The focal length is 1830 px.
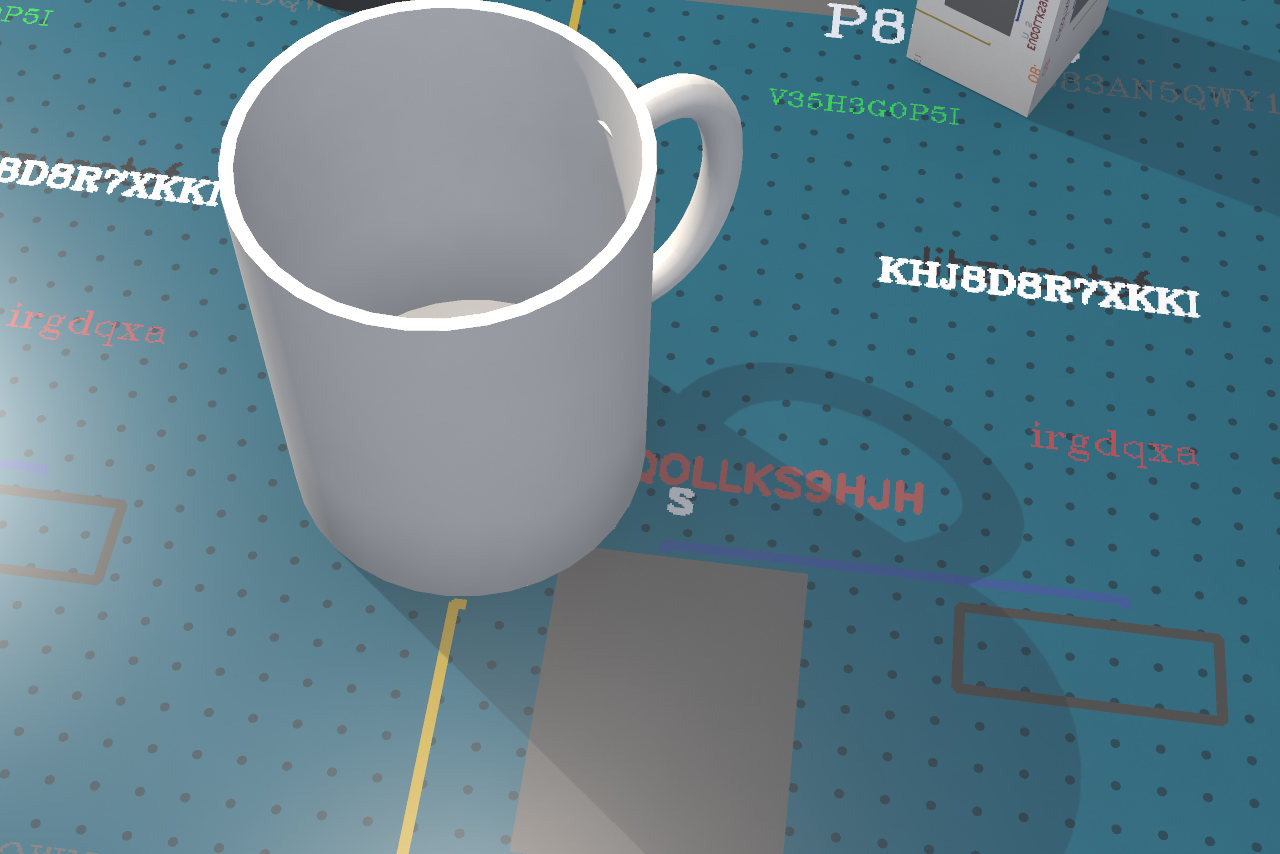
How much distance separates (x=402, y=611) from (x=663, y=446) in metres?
0.080

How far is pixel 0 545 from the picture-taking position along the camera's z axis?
1.485 feet

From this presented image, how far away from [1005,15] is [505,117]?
163 mm

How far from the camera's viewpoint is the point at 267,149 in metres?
0.400

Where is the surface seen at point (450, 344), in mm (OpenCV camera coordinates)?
(-37, -16, 358)

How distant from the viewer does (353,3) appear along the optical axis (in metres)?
0.551

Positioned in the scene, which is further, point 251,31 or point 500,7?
point 251,31

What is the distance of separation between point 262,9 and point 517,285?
0.460 ft

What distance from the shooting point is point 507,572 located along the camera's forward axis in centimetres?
44.0

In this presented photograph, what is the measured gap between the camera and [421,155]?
441mm

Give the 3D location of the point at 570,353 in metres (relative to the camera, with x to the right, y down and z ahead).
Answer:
(-0.014, -0.015, 0.377)

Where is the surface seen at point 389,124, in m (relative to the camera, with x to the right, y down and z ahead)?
(-0.059, -0.071, 0.428)

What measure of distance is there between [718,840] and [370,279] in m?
0.167

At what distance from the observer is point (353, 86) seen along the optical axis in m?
0.413

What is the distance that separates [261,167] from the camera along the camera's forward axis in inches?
15.73

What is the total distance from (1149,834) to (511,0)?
1.006 ft

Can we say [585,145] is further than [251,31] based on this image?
No

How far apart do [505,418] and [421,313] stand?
0.112 m

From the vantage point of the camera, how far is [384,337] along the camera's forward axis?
14.08 inches

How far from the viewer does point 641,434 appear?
0.448 metres

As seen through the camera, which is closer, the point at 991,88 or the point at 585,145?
the point at 585,145
